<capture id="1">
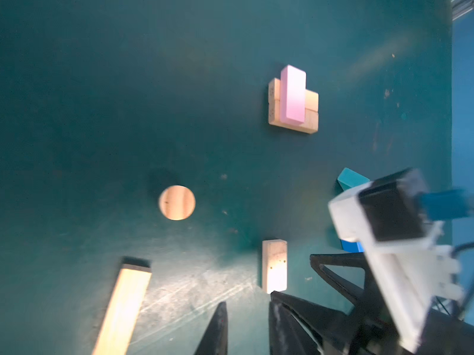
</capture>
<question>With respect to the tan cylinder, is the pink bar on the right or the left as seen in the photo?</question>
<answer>right</answer>
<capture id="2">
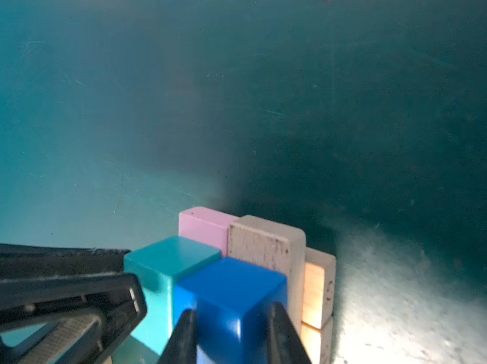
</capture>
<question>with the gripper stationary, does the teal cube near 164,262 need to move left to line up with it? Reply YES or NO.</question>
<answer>NO</answer>
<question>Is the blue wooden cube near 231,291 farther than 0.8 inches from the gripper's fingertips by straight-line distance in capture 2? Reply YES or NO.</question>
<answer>NO</answer>
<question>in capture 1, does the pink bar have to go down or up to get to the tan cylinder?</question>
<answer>down</answer>
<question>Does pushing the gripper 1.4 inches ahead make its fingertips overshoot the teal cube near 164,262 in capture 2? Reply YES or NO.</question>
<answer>YES</answer>
